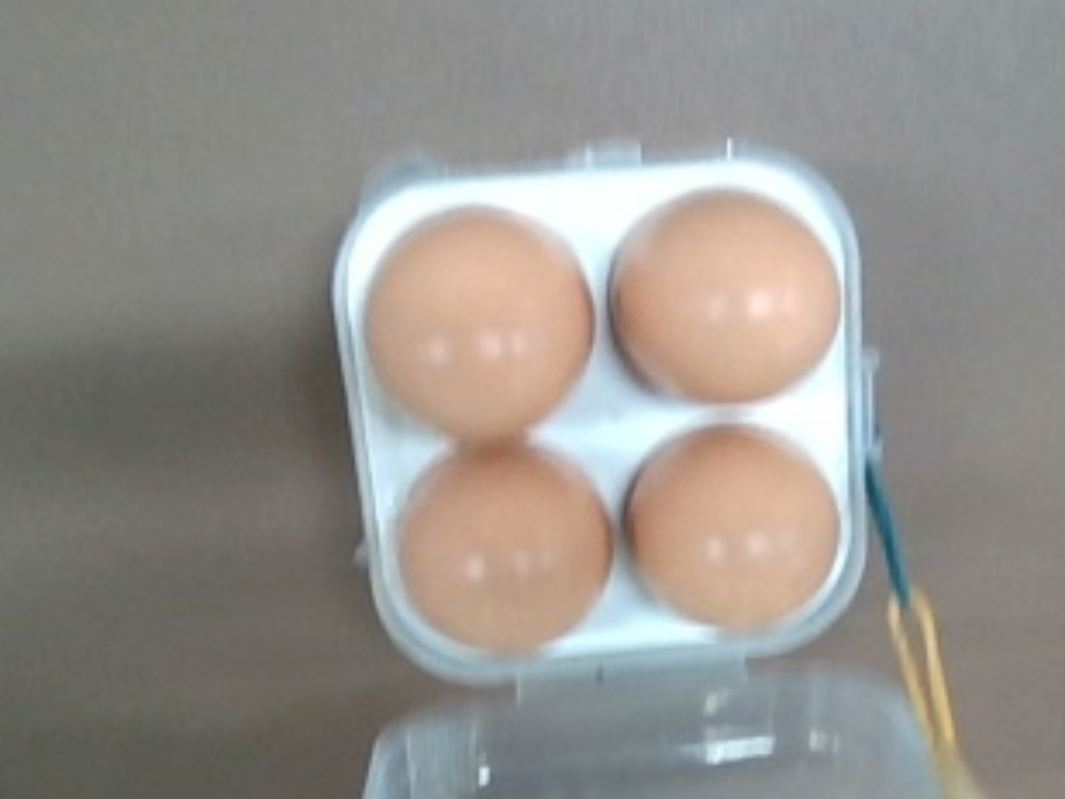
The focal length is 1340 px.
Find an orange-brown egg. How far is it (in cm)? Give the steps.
Location: (732, 514)
Edges: (629, 528), (839, 528)
Apparent size = 839 - 629 = 210 px
Real size ≈ 4.0 cm
Distance from the camera = focal length × real size / apparent size = 1340 × 4.0 / 210 = 25.5 cm
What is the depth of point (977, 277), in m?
0.299
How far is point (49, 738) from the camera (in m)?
0.308
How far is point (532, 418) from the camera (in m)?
0.244
